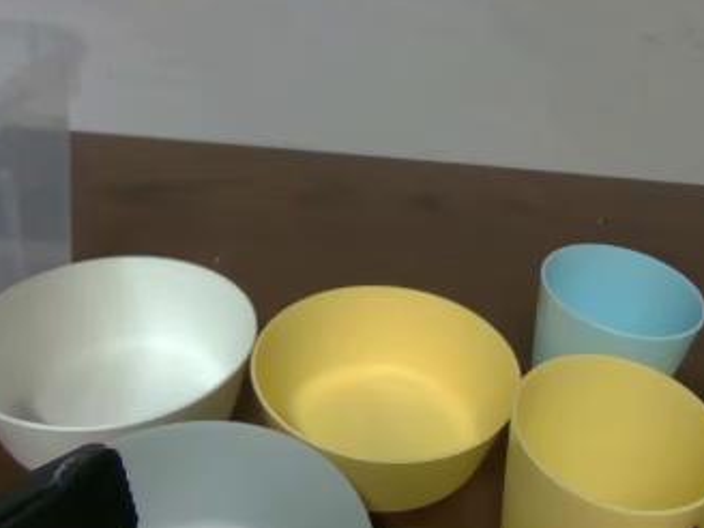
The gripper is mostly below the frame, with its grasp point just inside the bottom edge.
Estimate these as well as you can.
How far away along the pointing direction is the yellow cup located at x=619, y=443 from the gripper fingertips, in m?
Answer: 0.152 meters
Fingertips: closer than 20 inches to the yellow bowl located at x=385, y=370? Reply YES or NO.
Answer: YES
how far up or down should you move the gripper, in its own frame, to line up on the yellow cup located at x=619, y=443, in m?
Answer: 0.113 meters down
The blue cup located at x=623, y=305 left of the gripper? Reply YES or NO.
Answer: NO
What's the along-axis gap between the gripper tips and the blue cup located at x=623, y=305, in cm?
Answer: 24.0 centimeters
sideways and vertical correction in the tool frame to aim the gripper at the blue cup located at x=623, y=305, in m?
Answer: 0.085 meters right and 0.098 meters down
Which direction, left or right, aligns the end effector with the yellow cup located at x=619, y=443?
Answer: Right
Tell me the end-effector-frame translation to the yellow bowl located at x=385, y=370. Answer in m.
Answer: 0.037 meters left, 0.135 meters down and 0.237 meters forward
